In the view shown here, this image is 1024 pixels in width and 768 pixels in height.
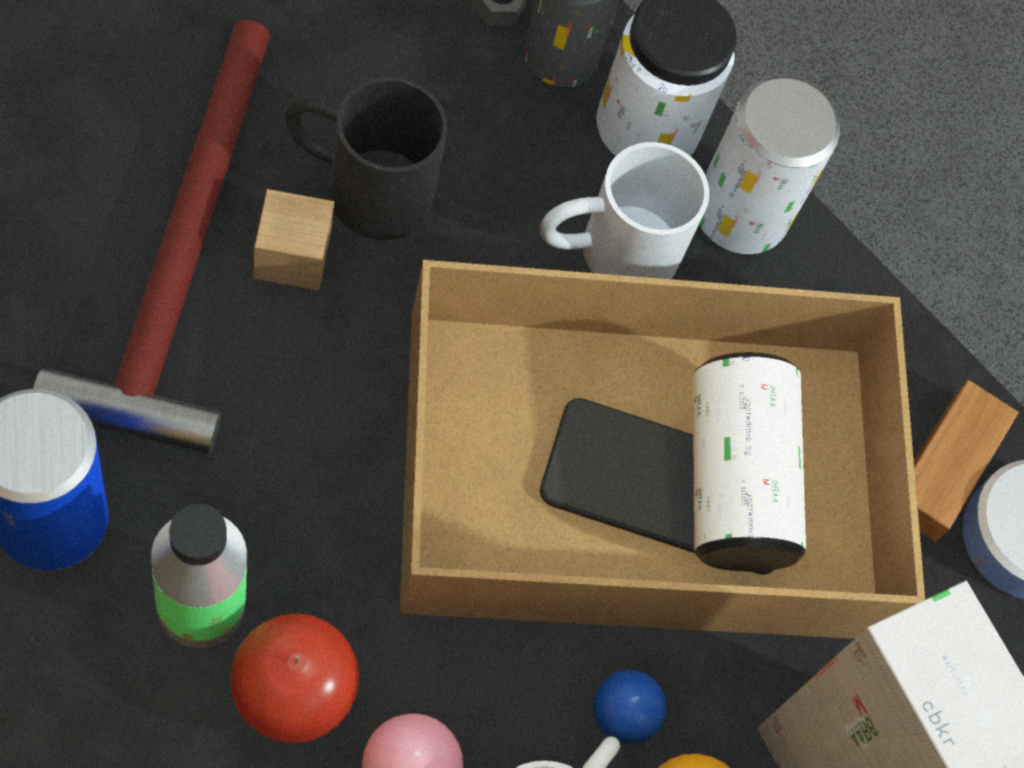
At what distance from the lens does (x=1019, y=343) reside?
6.649 feet

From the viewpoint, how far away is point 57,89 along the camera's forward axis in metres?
1.211

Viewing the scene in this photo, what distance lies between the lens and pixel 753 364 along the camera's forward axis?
3.629 feet

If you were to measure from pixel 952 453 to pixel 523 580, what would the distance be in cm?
30.9

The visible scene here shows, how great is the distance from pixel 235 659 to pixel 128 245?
296 millimetres

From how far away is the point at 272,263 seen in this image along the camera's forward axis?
115.2 cm

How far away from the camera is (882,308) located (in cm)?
115.4

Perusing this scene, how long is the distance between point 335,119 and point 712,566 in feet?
1.189

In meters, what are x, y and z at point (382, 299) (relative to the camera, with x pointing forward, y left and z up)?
(1.181, 0.083, 0.054)

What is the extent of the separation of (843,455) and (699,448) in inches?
4.78

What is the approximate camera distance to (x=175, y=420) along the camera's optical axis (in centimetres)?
109.9

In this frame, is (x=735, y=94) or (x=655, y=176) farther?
(x=735, y=94)

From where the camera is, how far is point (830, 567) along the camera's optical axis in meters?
1.146

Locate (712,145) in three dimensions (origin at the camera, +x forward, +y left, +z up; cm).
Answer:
(126.6, -13.8, 16.5)

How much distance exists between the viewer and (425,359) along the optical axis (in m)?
1.085

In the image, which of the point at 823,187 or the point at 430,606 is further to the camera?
the point at 823,187

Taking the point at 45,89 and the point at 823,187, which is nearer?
the point at 45,89
